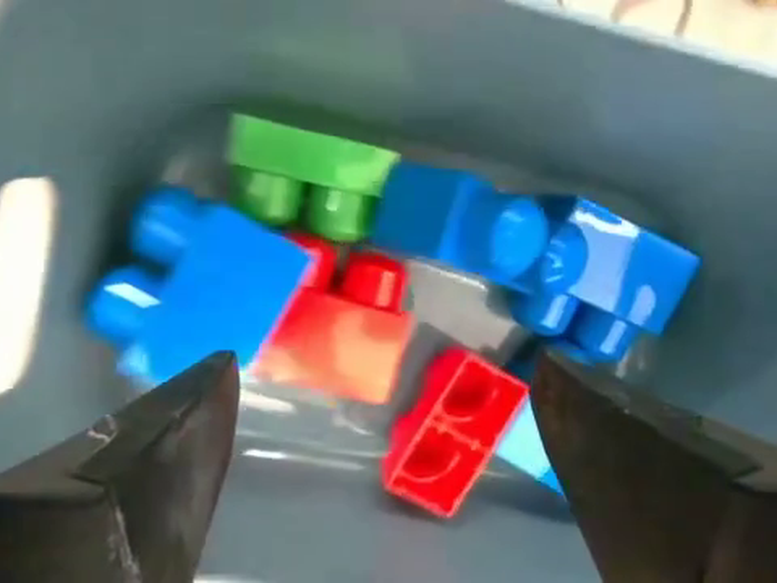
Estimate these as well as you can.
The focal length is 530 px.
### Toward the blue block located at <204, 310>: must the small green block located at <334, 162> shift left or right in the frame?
left

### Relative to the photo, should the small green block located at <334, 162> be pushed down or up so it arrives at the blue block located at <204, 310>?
down

